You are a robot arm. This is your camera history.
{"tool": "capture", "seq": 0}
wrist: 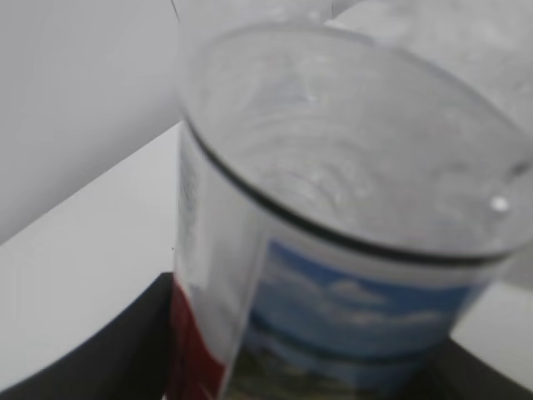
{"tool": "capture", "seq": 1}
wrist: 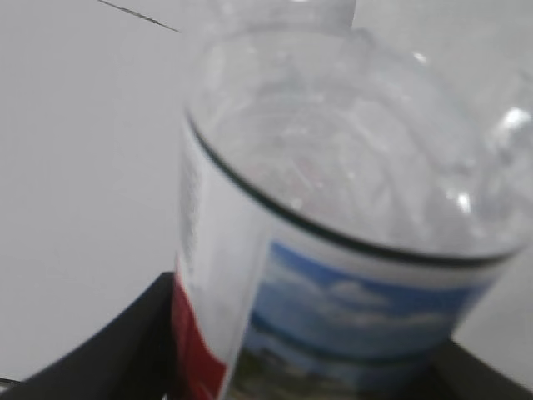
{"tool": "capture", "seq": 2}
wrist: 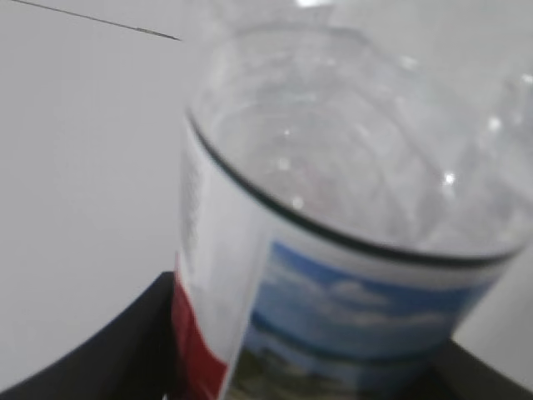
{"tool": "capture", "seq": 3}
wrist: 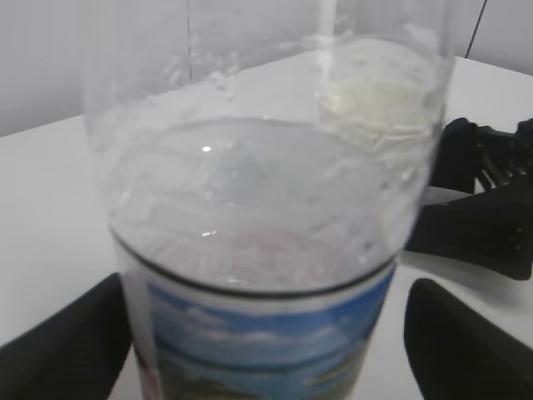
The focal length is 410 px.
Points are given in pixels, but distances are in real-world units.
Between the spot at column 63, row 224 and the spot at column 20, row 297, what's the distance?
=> approx. 5.8 centimeters
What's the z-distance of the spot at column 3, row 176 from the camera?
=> approx. 29.5 centimeters
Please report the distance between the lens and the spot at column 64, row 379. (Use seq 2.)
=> approx. 6.7 centimeters
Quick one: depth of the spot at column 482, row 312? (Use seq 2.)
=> approx. 24.1 centimeters
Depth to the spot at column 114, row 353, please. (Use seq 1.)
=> approx. 7.8 centimeters
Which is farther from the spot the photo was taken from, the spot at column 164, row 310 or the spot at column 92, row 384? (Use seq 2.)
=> the spot at column 164, row 310
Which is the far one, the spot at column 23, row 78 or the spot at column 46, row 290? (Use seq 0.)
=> the spot at column 23, row 78
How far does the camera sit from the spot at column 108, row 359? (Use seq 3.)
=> approx. 10.2 centimeters
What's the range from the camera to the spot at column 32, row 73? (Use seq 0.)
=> approx. 38.5 centimeters
